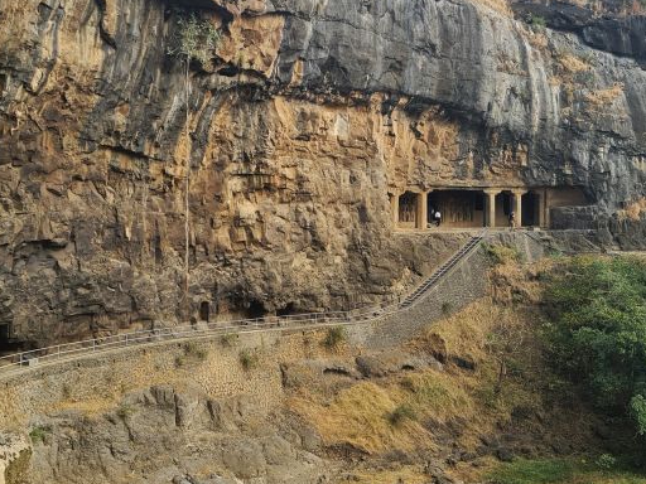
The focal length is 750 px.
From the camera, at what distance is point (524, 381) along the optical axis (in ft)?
88.2

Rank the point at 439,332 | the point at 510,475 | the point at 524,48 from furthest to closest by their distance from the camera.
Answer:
the point at 524,48 > the point at 439,332 > the point at 510,475

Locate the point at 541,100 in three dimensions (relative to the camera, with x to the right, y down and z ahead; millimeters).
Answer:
(9744, -6359, 33502)

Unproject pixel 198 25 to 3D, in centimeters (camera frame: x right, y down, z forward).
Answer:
(-401, -697, 2366)

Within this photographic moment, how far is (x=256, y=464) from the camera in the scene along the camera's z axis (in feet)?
70.1

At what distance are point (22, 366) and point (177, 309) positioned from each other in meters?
6.61

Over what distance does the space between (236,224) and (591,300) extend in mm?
13290

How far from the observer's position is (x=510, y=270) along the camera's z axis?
99.3 feet

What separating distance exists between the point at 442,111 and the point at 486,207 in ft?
19.0

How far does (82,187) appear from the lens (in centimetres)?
2214

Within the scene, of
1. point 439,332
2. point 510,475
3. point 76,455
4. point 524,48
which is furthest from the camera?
point 524,48

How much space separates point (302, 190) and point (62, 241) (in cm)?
985

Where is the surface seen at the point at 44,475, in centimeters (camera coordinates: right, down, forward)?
(-661, 554, 1762)

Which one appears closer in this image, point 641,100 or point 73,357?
point 73,357

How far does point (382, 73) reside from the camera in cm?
2911

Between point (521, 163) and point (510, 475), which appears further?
point (521, 163)

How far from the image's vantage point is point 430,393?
1010 inches

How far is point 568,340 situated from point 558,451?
4326 mm

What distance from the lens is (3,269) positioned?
20.1 meters

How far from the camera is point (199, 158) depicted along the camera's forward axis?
25610 millimetres

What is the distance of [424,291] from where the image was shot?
2881 centimetres

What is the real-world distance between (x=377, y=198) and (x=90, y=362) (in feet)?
46.1
